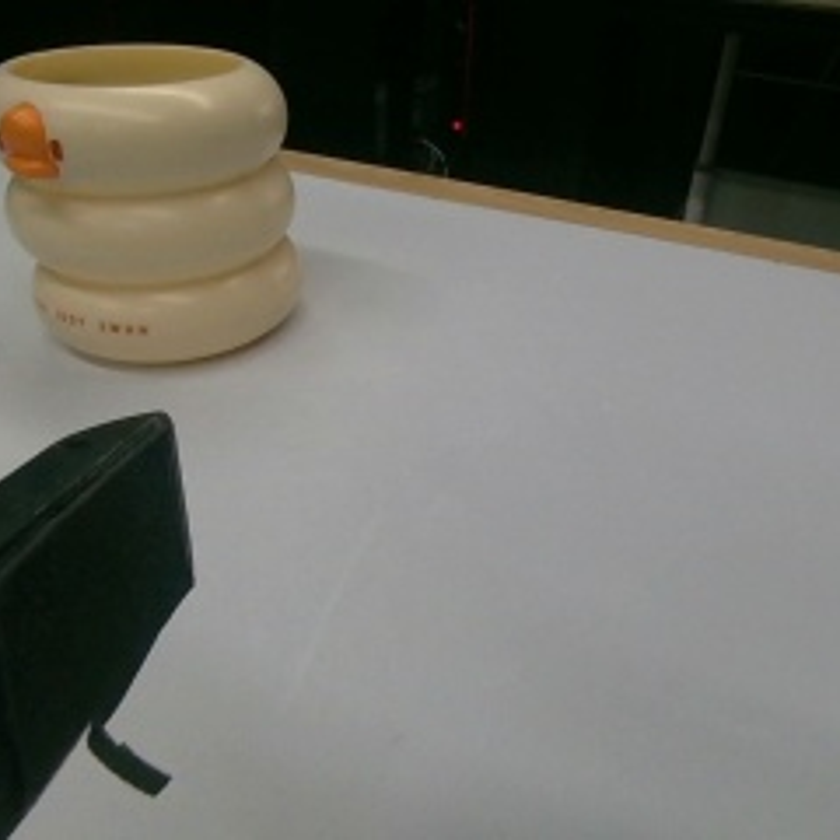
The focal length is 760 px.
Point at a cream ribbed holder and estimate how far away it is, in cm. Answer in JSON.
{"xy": [134, 131], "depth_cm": 23.4}
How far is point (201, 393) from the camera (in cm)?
27.4
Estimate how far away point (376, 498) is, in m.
0.23
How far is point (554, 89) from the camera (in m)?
1.60
